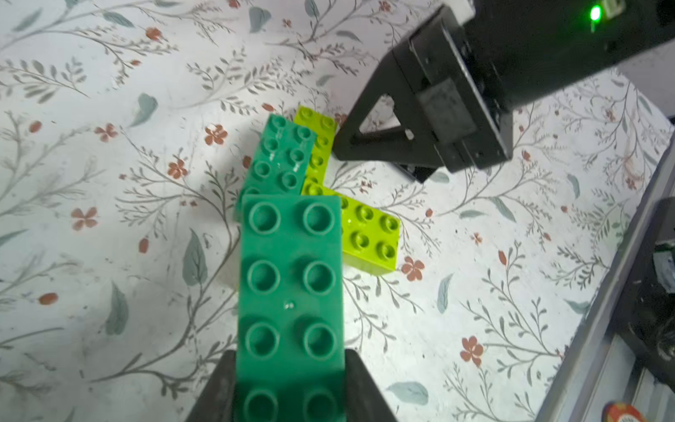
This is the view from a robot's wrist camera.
A string stretched from the point at (171, 318) to the point at (619, 170) would measure 18.1 inches.
The camera sees the point at (228, 39) at a depth of 8.6 inches.
The distance between the lens and the point at (29, 383) is 4.4 inches.
The straight-line distance between the point at (232, 408) and the point at (356, 38) is 11.5 inches.
Looking at the point at (232, 408) and the point at (356, 38), what sits nearer the lens is the point at (232, 408).
Of the point at (171, 318) and the point at (619, 170), the more remote from the camera is the point at (619, 170).
